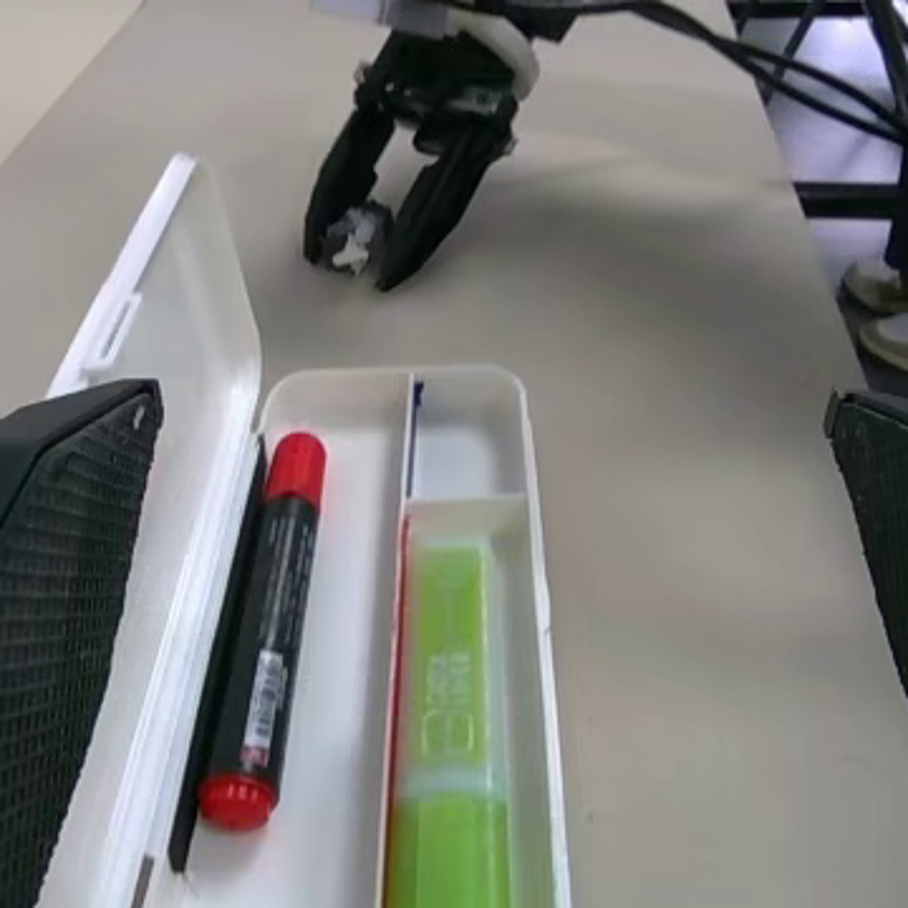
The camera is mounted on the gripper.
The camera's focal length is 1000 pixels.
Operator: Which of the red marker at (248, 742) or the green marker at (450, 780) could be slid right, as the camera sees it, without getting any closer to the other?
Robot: The green marker
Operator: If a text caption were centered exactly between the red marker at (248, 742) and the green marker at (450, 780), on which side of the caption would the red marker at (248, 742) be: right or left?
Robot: Left
